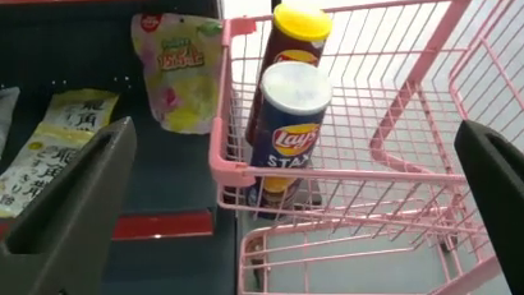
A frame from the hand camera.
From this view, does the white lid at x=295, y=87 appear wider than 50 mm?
yes
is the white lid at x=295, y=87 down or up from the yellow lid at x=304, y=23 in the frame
down
